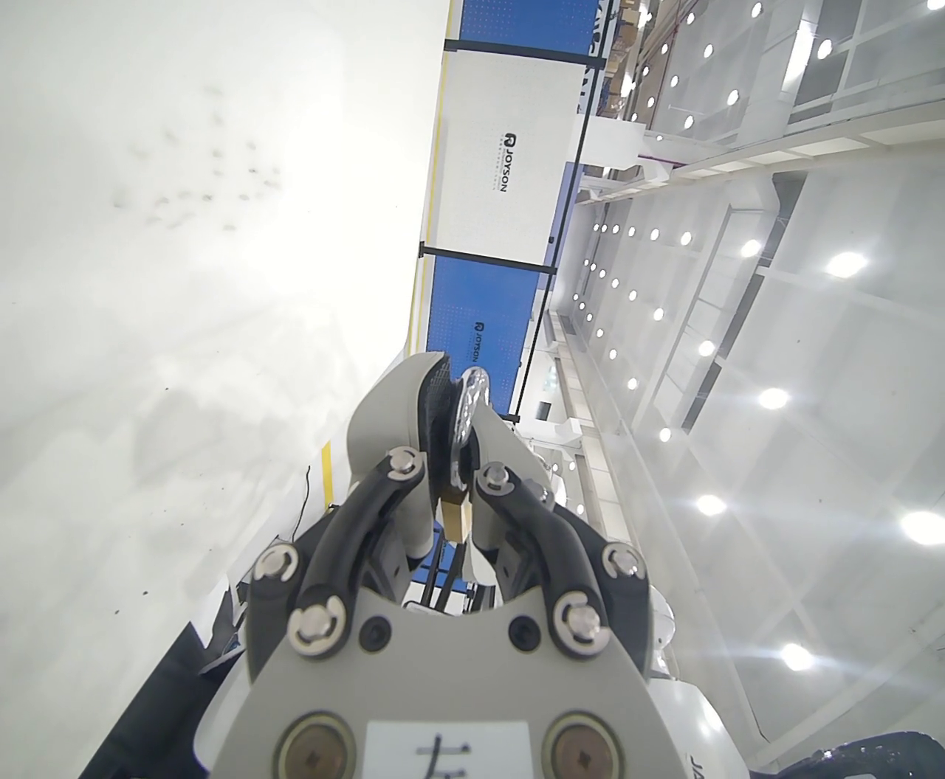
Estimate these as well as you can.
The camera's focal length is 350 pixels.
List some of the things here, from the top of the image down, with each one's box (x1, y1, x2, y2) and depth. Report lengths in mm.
blue partition panel: [459, 0, 598, 55]; 2134 mm
brown cardboard box: [611, 23, 637, 52]; 6404 mm
white partition panel: [430, 52, 584, 264]; 2470 mm
blue partition panel: [427, 257, 540, 413]; 3201 mm

